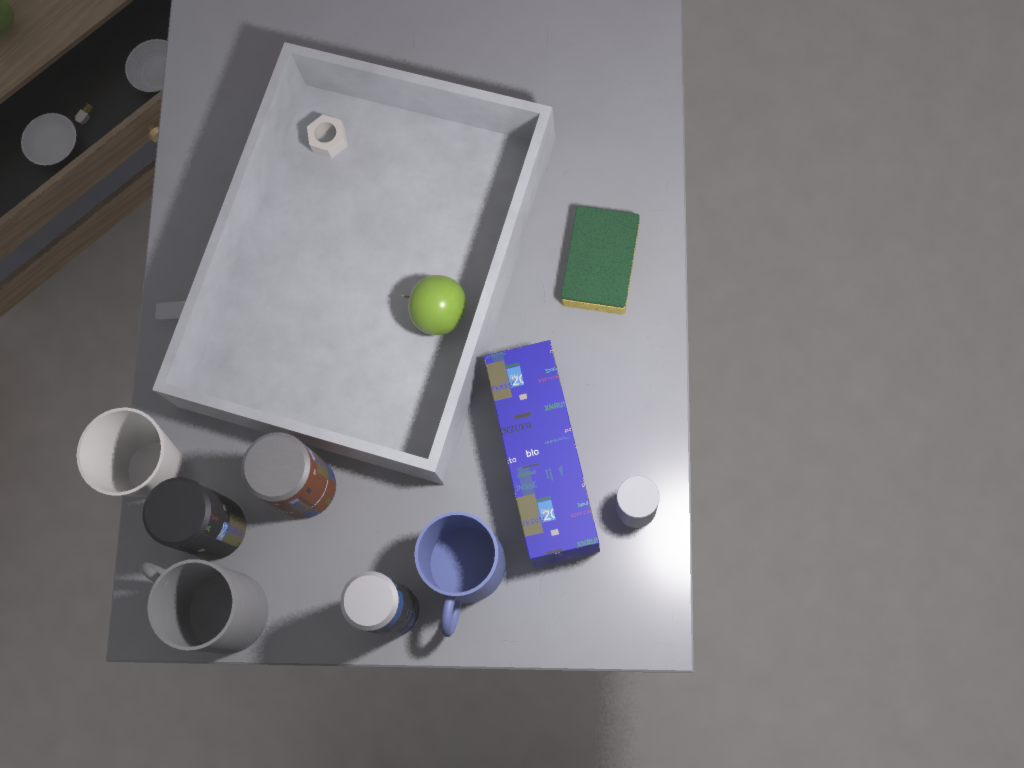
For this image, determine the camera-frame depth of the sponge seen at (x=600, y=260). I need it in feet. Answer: 4.1 ft
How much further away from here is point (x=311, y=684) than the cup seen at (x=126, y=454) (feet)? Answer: 2.9 ft
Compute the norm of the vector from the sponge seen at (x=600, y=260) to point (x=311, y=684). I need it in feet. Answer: 3.9 ft
